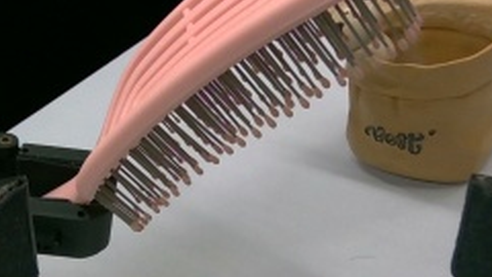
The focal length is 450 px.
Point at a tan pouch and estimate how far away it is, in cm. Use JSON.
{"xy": [427, 103], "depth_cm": 21.5}
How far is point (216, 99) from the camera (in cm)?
12.0
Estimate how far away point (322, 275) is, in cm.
22.8
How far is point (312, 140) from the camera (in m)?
0.32
